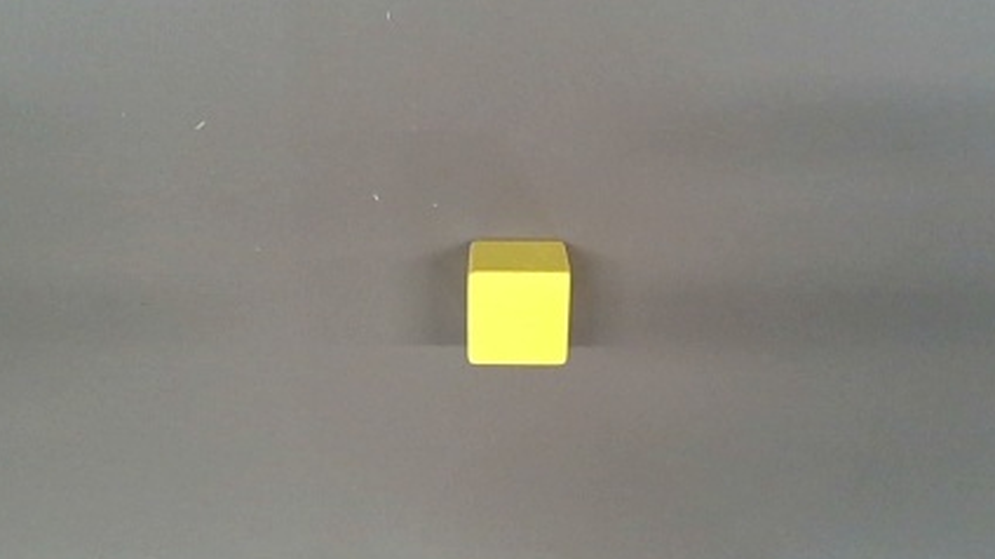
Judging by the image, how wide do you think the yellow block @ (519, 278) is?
Around 4.8 cm, I'd say.
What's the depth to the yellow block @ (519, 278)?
Close to 43.4 cm.
